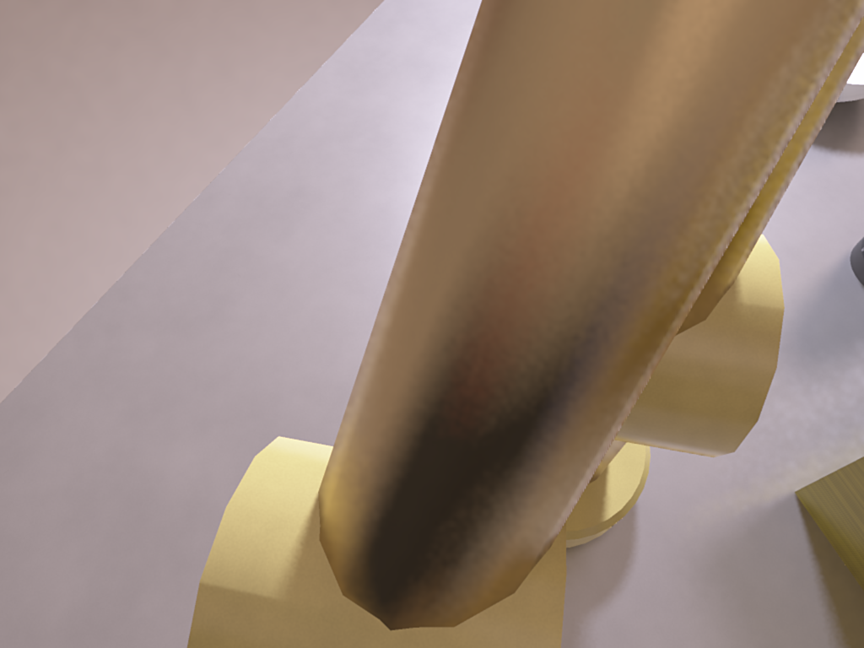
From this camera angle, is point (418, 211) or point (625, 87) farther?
point (418, 211)

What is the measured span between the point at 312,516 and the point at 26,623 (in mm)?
296

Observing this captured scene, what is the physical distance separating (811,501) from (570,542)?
15.8 centimetres

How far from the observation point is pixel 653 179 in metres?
0.11

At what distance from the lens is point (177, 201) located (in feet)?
5.78

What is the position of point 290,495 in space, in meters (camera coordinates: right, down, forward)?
(-0.043, 0.052, 0.186)

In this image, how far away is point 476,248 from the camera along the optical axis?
12.3 cm

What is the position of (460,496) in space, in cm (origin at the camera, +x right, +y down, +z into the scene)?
(0.7, 4.0, 14.3)

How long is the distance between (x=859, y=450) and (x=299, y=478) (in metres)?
0.39

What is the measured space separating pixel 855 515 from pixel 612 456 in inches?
6.14

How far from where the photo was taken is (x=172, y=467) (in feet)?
1.33

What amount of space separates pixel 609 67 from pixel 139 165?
199.8 centimetres

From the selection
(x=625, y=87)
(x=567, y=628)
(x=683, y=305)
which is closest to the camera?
(x=625, y=87)

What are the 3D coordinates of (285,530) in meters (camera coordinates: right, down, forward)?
(-0.042, 0.060, 0.177)

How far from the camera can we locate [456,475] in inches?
5.54

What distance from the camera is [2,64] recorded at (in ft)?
6.79

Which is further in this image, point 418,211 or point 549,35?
point 418,211

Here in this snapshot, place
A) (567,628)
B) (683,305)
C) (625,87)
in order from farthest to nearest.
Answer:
1. (567,628)
2. (683,305)
3. (625,87)

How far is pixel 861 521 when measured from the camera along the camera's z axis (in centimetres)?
34.6

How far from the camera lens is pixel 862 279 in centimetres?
47.0

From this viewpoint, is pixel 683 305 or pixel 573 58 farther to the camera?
pixel 683 305

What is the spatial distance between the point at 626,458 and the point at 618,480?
1.5cm

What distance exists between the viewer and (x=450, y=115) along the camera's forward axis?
0.436ft
